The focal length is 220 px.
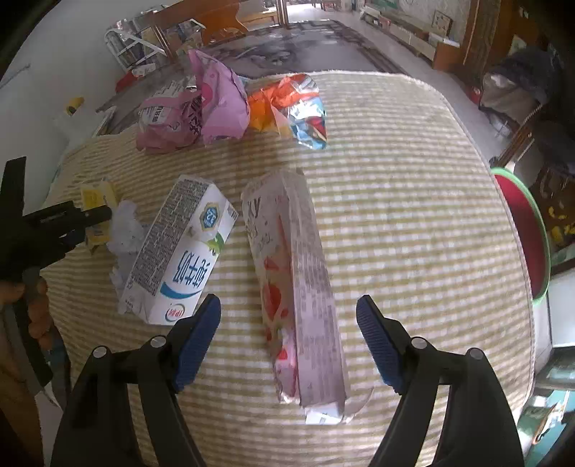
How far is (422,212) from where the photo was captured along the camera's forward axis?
0.554 ft

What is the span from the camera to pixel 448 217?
163 mm

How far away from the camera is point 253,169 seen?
20.9cm

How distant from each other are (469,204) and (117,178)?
1.492 feet

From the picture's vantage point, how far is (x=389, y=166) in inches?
7.43

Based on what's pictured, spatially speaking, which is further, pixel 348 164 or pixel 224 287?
pixel 348 164

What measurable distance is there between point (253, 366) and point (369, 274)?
0.115m

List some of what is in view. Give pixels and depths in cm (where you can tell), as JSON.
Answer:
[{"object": "white-and-blue milk carton", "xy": [176, 251], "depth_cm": 13.4}, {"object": "pink carton", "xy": [297, 287]}, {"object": "pink bag", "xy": [193, 108], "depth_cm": 19.4}, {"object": "orange-and-blue wrapper", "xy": [291, 108], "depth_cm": 17.6}]

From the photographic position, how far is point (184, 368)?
65 mm

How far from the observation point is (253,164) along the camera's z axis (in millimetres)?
211

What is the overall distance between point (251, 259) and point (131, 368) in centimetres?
13.0

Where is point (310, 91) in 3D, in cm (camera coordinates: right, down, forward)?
(2.1, -13.9, 16.9)

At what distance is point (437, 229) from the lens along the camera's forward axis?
0.162 m

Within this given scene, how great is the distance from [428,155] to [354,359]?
0.210 meters

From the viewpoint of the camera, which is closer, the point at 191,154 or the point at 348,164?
the point at 348,164

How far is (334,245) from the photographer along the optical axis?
0.172m

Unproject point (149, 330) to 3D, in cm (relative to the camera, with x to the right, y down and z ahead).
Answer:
(-13.4, 8.5, 17.1)

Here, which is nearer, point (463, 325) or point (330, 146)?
point (463, 325)
